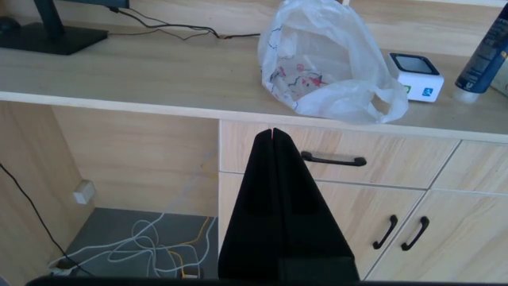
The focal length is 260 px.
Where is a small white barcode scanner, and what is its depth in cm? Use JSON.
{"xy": [417, 75], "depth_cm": 52.1}
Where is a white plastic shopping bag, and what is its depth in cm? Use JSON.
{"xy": [325, 59], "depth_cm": 63.2}
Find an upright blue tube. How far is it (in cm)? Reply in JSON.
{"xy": [480, 59], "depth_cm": 52.2}
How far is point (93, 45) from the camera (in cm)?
65.2
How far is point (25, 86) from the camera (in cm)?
42.8
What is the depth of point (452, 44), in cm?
85.7
